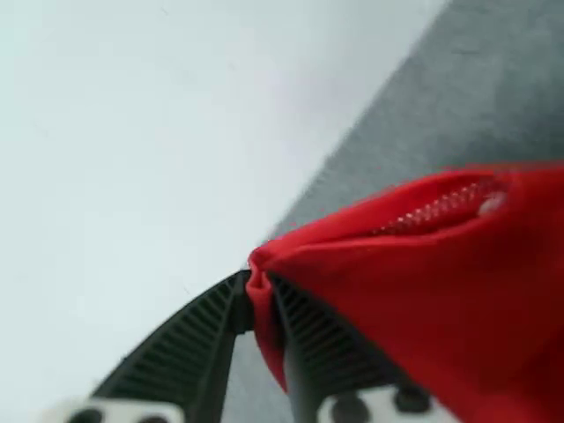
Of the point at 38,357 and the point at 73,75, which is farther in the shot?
the point at 38,357

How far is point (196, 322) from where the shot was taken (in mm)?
103

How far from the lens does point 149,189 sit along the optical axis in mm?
324

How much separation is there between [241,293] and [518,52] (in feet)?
0.854

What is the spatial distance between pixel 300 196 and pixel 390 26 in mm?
160

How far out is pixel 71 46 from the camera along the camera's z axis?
250 millimetres

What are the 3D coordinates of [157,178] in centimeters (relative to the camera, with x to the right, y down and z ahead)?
(-9.9, -2.8, 32.1)

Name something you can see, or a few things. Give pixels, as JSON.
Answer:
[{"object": "red shirt", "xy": [441, 291]}]

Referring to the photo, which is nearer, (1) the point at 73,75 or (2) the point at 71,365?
(1) the point at 73,75

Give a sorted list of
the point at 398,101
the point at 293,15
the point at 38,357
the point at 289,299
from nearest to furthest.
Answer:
1. the point at 289,299
2. the point at 293,15
3. the point at 398,101
4. the point at 38,357

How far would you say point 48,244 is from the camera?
31.9cm

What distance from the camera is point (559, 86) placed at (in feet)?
0.786

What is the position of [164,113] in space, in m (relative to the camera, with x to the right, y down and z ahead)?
(-0.085, -0.073, 0.294)

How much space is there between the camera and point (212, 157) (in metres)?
0.329

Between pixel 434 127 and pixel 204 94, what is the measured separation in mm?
173

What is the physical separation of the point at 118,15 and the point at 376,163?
211 millimetres

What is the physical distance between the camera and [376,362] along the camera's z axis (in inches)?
3.44

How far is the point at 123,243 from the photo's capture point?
1.131ft
